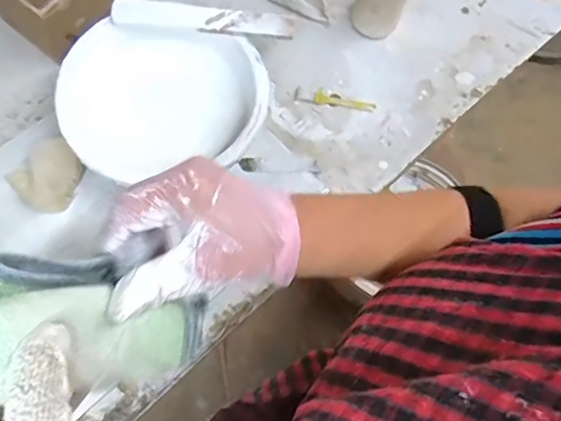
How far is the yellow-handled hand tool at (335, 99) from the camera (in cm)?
67.6
